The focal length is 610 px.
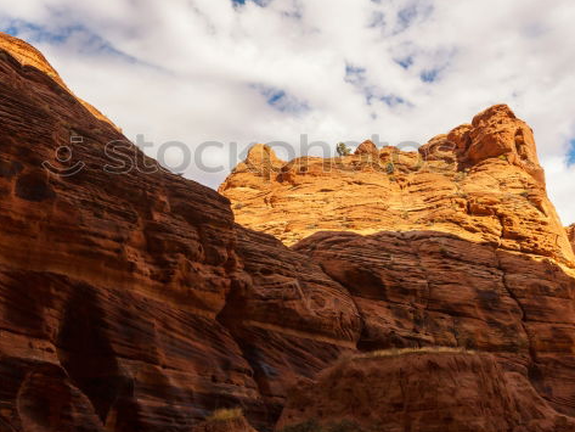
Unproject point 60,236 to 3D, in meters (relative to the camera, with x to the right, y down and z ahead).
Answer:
(-6.16, 0.53, 16.21)

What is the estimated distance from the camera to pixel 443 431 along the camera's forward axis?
19388 mm

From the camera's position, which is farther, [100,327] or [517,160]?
[517,160]

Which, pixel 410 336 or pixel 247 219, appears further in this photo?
pixel 247 219

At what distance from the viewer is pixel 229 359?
2061cm

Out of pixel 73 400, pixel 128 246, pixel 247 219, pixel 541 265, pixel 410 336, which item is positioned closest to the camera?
pixel 73 400

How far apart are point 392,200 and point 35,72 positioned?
935 inches

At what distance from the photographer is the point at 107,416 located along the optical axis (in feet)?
52.8

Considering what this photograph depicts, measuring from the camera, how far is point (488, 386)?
21191mm

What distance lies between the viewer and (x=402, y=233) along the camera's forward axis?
107ft

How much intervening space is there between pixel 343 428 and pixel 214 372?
4246 mm

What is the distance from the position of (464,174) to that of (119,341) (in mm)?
29944

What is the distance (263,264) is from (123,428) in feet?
31.2

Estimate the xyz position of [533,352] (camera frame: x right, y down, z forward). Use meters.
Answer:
(11.37, 6.22, 29.99)

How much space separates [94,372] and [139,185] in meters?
5.96

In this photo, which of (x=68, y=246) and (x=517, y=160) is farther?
(x=517, y=160)

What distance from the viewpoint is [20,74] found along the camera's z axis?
70.8 ft

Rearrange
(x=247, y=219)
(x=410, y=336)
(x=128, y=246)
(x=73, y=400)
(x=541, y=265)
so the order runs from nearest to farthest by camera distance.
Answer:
(x=73, y=400)
(x=128, y=246)
(x=410, y=336)
(x=541, y=265)
(x=247, y=219)

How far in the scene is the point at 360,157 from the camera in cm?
4522

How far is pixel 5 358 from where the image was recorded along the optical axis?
13.7m

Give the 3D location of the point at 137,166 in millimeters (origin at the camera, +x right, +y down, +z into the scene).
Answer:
(-5044, -1699, 20115)

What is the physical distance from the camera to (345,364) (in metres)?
20.8

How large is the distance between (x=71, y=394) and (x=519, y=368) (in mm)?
20736
